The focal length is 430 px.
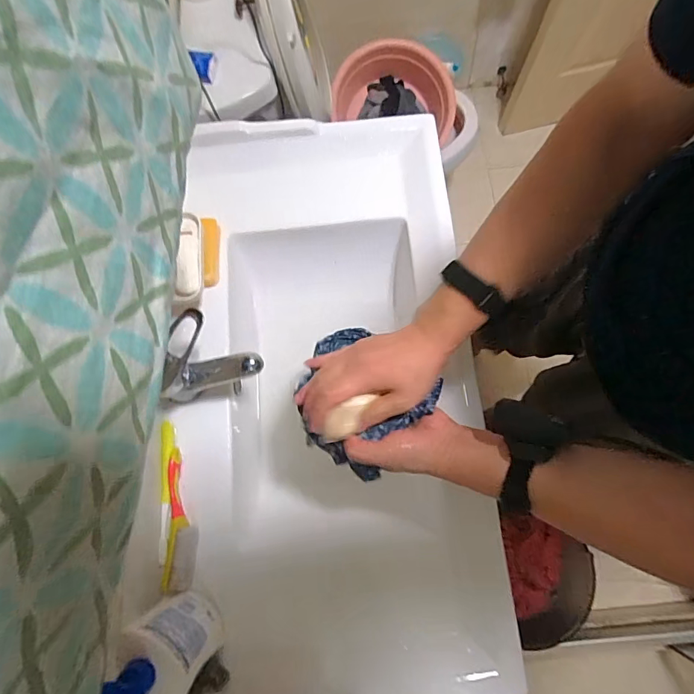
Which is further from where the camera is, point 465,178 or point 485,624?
point 465,178

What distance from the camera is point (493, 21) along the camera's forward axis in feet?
4.54

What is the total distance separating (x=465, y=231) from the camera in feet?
5.66

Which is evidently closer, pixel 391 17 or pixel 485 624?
pixel 485 624

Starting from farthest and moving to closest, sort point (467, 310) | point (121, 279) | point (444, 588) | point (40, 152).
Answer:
point (444, 588), point (467, 310), point (121, 279), point (40, 152)

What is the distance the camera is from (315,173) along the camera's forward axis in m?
0.72

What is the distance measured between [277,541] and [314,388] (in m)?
0.31

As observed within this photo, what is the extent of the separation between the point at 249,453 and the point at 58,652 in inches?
21.15

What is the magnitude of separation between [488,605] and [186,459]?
48.1 centimetres

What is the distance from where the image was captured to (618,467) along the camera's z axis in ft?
1.18

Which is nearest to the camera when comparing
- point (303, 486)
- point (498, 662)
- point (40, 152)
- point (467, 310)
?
point (40, 152)

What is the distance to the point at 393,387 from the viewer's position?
438 millimetres

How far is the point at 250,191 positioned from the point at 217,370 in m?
0.34

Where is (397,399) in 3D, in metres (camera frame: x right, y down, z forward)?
(0.052, 0.055, 0.441)

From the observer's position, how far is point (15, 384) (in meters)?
0.15

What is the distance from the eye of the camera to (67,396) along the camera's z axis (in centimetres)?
16.8

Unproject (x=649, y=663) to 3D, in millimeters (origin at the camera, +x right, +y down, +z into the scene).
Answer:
(1222, 1280, 1724)

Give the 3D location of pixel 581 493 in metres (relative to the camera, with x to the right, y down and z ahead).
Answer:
(0.199, 0.125, 0.362)

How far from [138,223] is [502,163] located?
1.70m

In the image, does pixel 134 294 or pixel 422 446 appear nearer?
pixel 134 294

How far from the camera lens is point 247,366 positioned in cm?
53.5

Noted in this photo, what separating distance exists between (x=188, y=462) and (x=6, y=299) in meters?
0.57

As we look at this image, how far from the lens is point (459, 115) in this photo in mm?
1213
